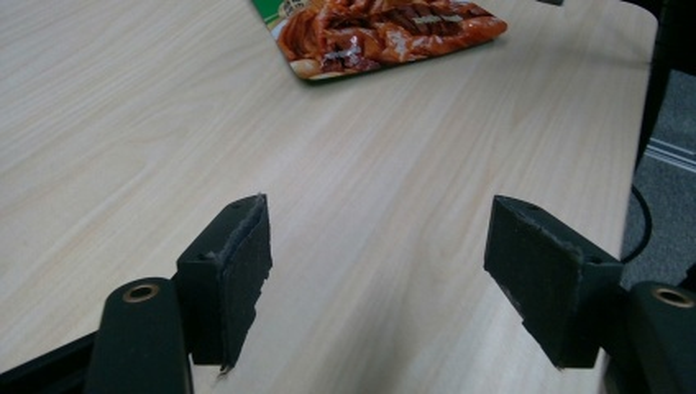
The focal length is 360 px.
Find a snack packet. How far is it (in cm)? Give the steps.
Position in the image: (386, 32)
Edges: (278, 44), (494, 18)
Apparent size = sqrt((494 - 278)^2 + (44 - 18)^2) = 218 px
True size ≈ 16.2 cm
Distance from the camera = focal length * true size / apparent size = 360 * 16.2 / 218 = 26.8 cm
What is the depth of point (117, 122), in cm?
20.9
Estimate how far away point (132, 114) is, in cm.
21.3
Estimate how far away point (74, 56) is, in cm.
24.5
